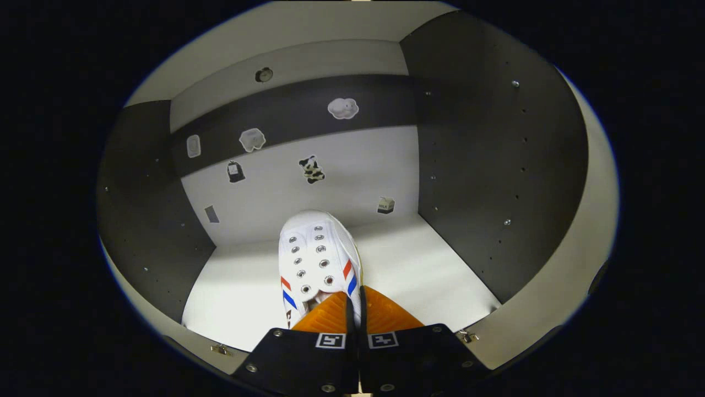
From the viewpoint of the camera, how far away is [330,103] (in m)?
0.232

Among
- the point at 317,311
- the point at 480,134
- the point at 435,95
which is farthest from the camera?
the point at 435,95

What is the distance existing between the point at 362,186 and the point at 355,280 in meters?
0.211

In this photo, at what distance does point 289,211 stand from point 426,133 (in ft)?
0.934

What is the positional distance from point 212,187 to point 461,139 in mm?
412

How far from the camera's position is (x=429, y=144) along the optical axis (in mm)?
252

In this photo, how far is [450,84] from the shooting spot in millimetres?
141

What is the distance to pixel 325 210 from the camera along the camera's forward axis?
319 millimetres

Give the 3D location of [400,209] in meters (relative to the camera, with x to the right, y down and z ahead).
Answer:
(0.096, 0.015, 0.350)

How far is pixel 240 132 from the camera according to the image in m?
0.222

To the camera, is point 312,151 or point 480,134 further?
point 312,151

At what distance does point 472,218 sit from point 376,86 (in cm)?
26.9

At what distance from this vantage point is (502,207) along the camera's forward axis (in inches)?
5.10

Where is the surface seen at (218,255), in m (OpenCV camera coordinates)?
(-0.305, 0.134, 0.292)

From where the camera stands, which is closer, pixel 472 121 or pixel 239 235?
pixel 472 121

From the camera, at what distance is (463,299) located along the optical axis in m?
0.158

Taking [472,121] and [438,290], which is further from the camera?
[438,290]

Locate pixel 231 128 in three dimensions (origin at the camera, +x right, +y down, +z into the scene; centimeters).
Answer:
(-20.5, -14.0, 21.4)

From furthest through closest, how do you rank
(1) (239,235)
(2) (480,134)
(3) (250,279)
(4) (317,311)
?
1. (1) (239,235)
2. (3) (250,279)
3. (2) (480,134)
4. (4) (317,311)

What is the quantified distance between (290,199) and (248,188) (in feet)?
0.269

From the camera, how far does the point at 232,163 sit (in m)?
0.243

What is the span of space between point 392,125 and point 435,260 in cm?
25.7

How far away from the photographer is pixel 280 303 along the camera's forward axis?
19.0 cm
